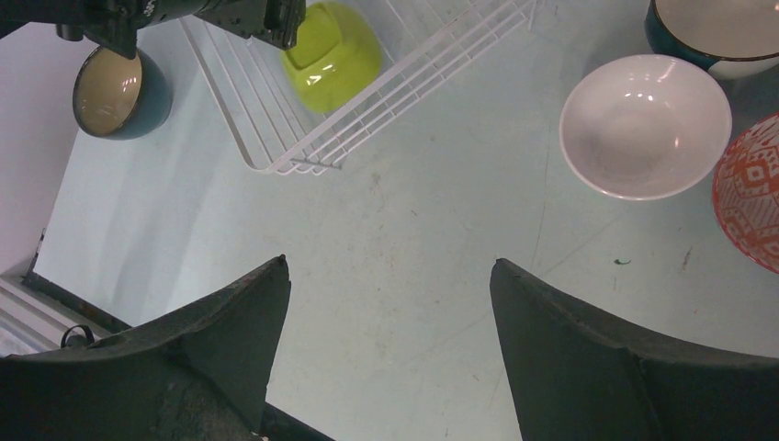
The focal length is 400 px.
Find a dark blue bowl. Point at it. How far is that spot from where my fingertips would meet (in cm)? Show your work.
Where the fingertips would meet: pixel (388, 265), depth ≈ 14.9 cm
Dark blue bowl: pixel (122, 100), depth ≈ 52.5 cm
Ahead = object depth - fingertip depth = 52.5 - 14.9 = 37.6 cm
Right of the fingertips ≈ -36.0 cm
Down from the fingertips ≈ -17.8 cm
Straight-line distance = sqrt(ahead^2 + right^2 + down^2) = sqrt(37.6^2 + (-36.0)^2 + (-17.8)^2) = 55.0 cm
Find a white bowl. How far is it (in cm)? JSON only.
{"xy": [645, 119], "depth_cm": 33.4}
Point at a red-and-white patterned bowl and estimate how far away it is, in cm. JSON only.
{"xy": [748, 167], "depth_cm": 25.6}
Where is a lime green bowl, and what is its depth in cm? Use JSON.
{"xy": [331, 63], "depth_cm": 36.4}
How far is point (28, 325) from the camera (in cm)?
58.1
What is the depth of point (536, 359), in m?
0.102
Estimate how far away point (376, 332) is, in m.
0.396
